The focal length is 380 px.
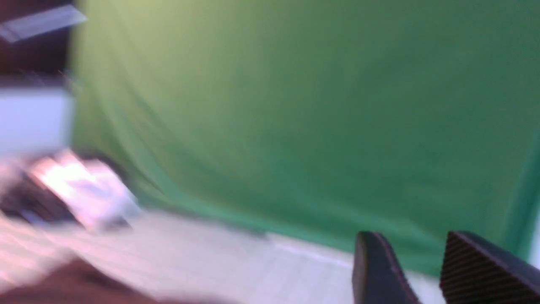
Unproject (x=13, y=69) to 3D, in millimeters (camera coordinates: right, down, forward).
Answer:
(-726, -246, 1052)

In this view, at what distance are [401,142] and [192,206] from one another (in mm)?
440

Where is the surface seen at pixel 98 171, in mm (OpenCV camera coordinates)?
(-364, 25, 780)

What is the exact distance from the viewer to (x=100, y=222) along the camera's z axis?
0.705 metres

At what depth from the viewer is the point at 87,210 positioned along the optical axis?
0.716m

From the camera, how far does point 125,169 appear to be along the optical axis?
2.885ft

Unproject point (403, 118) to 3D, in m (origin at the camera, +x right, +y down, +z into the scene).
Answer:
(0.216, -0.069, 0.659)

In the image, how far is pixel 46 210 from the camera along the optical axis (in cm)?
69.4

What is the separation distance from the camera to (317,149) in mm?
723

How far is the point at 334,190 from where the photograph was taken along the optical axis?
0.730 m

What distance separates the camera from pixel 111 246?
2.077ft

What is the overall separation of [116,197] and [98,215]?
0.208 feet

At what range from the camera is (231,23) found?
716 mm

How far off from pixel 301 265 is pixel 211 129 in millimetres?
329

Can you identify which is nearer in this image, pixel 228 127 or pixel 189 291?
pixel 189 291

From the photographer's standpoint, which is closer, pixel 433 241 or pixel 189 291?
pixel 189 291

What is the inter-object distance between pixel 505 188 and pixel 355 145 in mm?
252

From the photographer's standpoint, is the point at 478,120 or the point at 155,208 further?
the point at 155,208

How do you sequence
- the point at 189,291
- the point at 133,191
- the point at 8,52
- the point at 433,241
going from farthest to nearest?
the point at 8,52 > the point at 133,191 > the point at 433,241 > the point at 189,291

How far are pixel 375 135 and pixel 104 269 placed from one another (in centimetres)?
48.9

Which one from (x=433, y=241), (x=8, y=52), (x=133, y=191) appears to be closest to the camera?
(x=433, y=241)

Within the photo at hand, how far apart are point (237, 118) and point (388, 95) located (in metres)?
0.290

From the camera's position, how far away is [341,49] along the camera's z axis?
658mm
